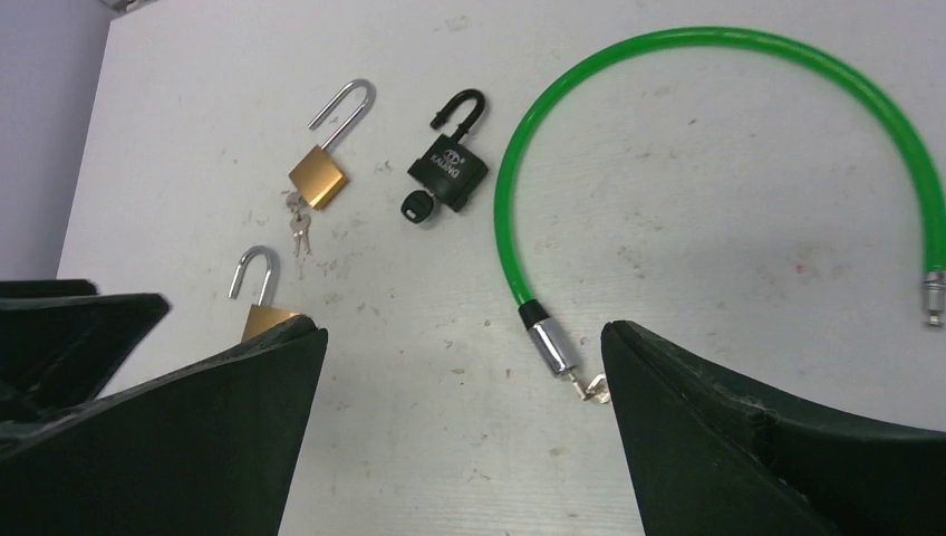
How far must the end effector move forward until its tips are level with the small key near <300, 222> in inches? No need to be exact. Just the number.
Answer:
11
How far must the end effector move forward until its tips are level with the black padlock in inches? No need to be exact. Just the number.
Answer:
10
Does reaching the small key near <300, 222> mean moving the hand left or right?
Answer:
left
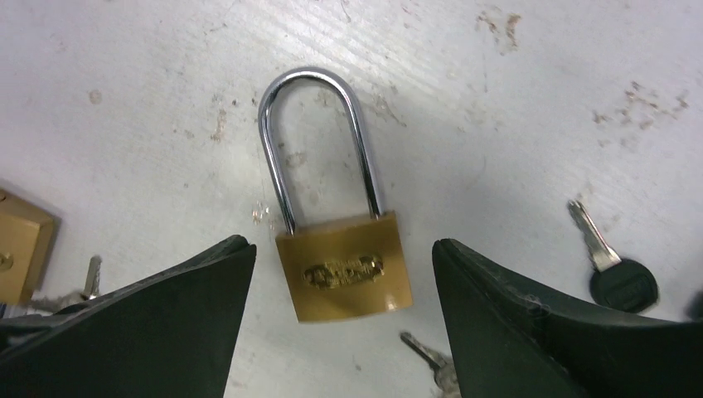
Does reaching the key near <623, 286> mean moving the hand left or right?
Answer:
right
